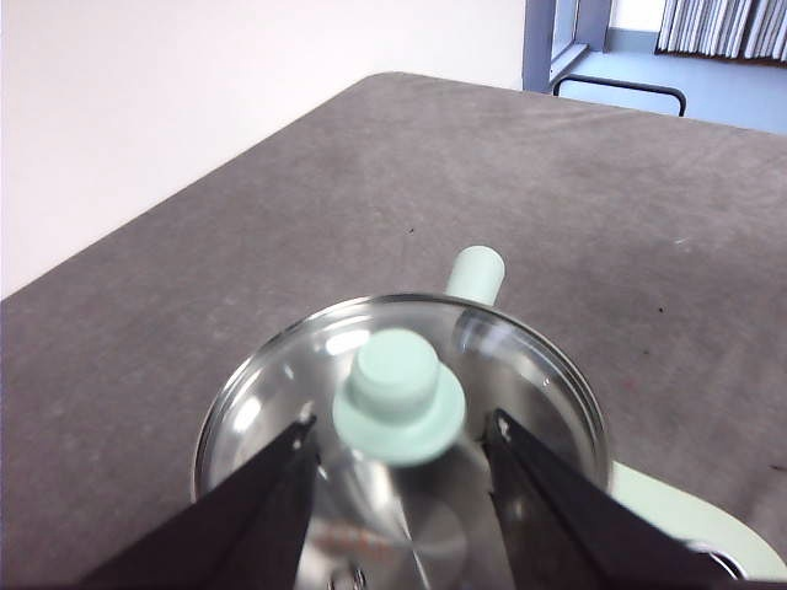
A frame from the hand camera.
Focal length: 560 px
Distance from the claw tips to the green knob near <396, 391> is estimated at 6 cm.
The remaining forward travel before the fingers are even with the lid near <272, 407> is 11 cm.
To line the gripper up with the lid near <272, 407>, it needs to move 6 cm left.
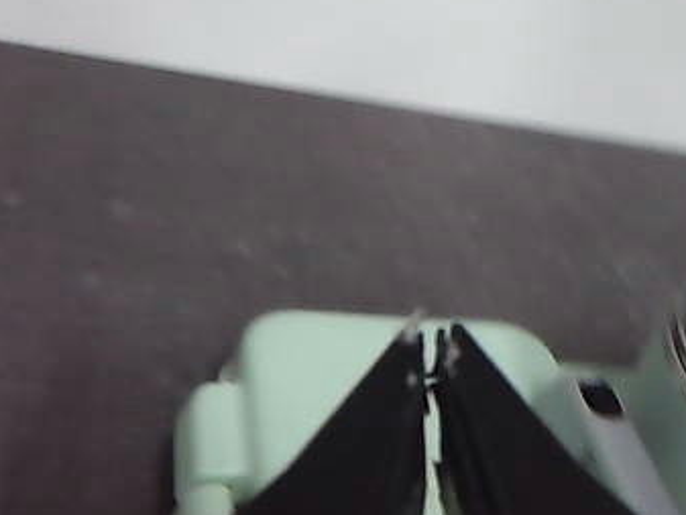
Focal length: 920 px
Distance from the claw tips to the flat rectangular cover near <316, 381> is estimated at 30 cm.
